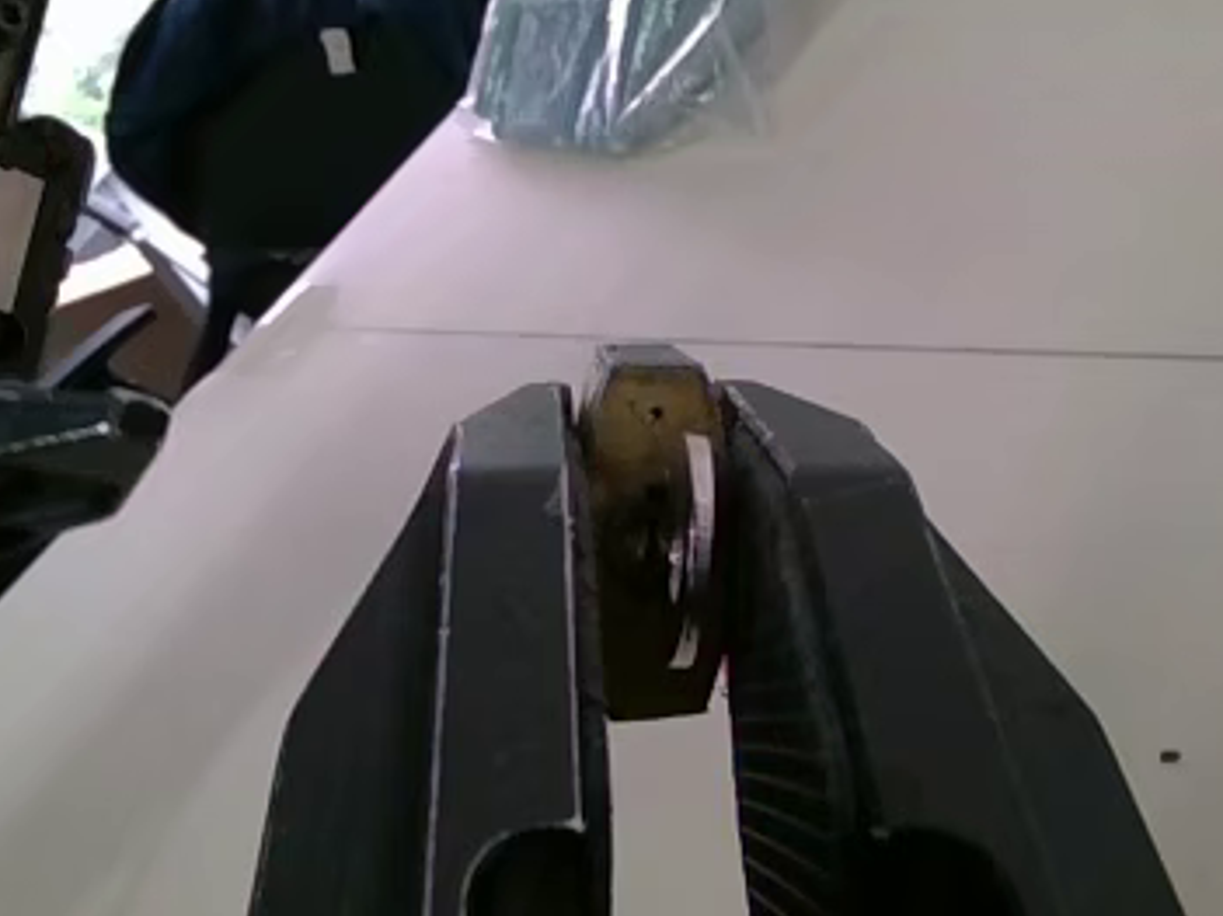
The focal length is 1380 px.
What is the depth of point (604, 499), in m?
0.089
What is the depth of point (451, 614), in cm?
6.9
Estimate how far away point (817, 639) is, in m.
0.070
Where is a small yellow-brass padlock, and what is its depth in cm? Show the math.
Location: (646, 517)
Edges: (651, 350), (651, 719)
Apparent size = 719 - 350 = 369 px
Physical size ≈ 2.5 cm
Distance from the camera = focal length · physical size / apparent size = 1380 · 2.5 / 369 = 9.3 cm
